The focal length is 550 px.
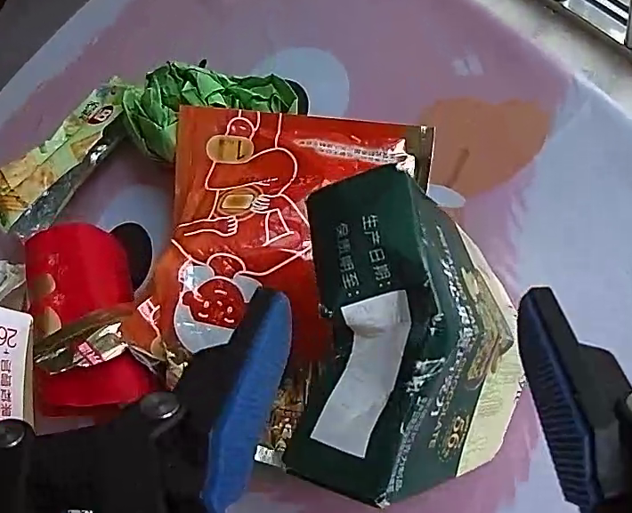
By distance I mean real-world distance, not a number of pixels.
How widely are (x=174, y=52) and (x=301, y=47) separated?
0.304 ft

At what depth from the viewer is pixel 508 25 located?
24.2 centimetres

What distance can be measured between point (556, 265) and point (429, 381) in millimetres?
108

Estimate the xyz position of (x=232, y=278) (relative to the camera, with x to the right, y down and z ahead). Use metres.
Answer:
(-0.032, 0.009, 0.213)

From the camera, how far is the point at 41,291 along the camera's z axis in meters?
0.228

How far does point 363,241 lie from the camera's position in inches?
5.28

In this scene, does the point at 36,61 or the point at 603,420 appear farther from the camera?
the point at 36,61

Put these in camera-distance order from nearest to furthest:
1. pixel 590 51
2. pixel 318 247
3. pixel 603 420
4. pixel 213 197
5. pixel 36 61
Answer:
pixel 603 420, pixel 318 247, pixel 213 197, pixel 36 61, pixel 590 51

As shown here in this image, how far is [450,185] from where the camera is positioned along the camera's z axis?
231 mm

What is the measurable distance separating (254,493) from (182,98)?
185 millimetres

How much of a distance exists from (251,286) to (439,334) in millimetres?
103

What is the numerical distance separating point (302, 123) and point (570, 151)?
0.390 ft

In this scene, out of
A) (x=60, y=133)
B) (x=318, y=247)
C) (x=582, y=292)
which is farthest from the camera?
(x=60, y=133)

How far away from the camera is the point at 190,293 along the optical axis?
0.695 ft

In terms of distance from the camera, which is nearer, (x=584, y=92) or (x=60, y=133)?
(x=584, y=92)

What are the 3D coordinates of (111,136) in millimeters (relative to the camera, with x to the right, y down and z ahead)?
(-118, -63, 292)

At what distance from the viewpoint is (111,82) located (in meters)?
0.322

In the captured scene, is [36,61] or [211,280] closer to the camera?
[211,280]

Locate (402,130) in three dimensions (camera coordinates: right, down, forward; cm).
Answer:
(3.8, -5.6, 23.6)

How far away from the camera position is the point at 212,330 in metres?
0.213

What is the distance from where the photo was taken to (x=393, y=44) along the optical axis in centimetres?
26.3

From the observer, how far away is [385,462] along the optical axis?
121 mm
